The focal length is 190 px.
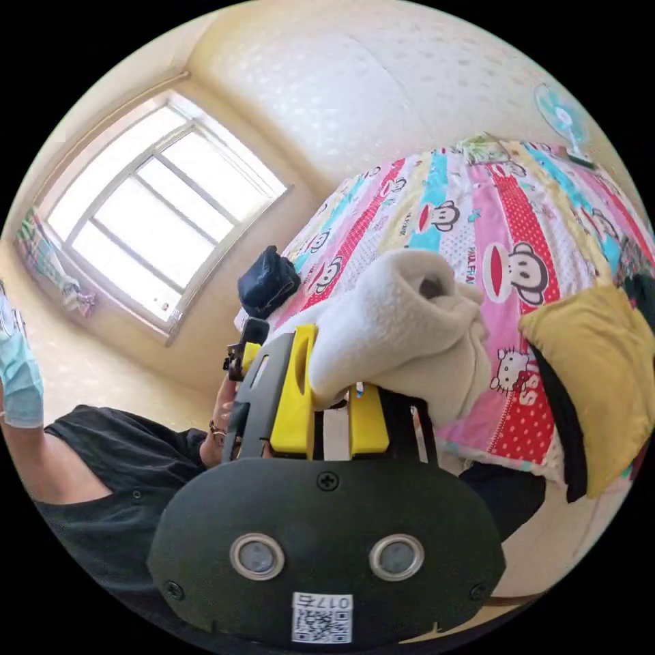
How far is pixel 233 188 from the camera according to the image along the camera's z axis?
1.367 meters

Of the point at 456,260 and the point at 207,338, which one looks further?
the point at 207,338

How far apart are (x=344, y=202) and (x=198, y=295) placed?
124.1 centimetres

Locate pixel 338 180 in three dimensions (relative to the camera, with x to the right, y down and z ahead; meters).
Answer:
(0.118, -1.418, 1.439)

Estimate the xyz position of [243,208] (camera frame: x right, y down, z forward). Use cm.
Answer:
(-78.5, -118.5, 148.7)

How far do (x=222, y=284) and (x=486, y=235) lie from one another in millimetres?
1590

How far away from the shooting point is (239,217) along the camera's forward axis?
1.480m

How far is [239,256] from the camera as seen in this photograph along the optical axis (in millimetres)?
1380

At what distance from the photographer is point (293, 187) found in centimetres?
149.3

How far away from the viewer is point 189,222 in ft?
3.813

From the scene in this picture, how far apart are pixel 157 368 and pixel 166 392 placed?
25.2cm

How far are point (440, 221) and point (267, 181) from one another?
1.724 metres

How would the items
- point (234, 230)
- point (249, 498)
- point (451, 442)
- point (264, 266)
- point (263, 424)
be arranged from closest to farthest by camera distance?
point (249, 498)
point (263, 424)
point (451, 442)
point (264, 266)
point (234, 230)

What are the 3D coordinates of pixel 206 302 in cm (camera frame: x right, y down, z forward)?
(-91.8, -23.9, 129.0)

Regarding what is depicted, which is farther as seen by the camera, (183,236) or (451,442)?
(183,236)

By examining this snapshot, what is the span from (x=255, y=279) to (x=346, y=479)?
2.690 ft

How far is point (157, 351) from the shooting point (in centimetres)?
108.8

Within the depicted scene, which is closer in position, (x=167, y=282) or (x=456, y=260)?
(x=456, y=260)

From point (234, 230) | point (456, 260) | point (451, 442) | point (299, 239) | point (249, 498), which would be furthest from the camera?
point (234, 230)

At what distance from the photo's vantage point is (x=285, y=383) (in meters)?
0.080

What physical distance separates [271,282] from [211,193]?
1411 millimetres

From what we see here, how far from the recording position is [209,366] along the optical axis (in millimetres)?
1383

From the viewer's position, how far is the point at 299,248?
1059mm
